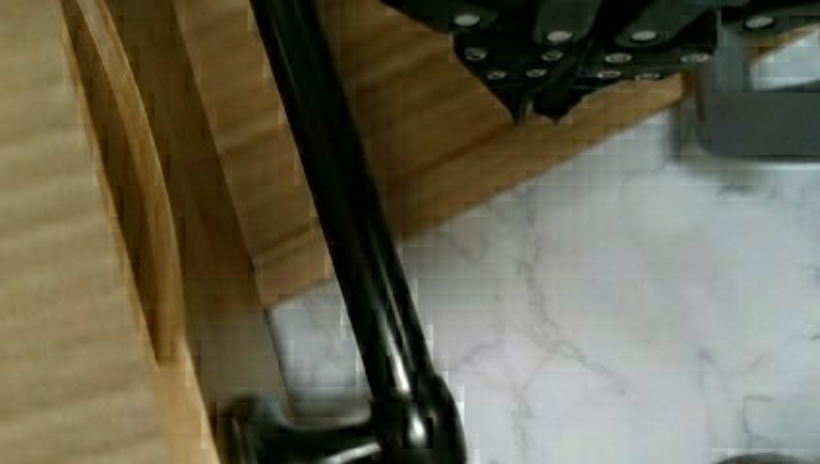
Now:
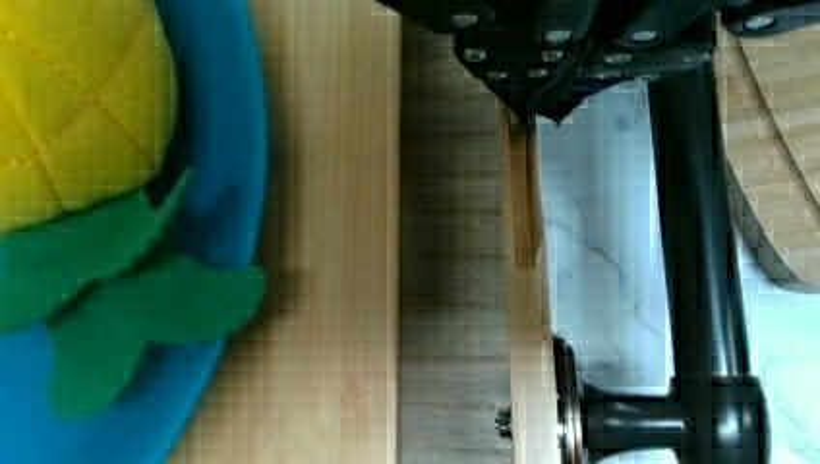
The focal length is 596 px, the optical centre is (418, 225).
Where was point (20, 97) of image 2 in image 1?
out of view
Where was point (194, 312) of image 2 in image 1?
out of view
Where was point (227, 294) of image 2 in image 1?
out of view
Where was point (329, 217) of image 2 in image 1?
out of view
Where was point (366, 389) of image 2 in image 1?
out of view
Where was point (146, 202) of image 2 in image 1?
out of view
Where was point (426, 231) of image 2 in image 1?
out of view
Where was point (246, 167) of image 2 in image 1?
out of view
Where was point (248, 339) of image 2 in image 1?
out of view
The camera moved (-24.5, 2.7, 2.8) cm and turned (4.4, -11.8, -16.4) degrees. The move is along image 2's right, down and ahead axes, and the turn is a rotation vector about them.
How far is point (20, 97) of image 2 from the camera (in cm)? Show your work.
In image 1: out of view, so can't triangulate
Depth by eye ≈ 11.8 cm
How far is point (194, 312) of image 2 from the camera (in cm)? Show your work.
In image 1: out of view, so can't triangulate
Depth by eye ≈ 13.6 cm
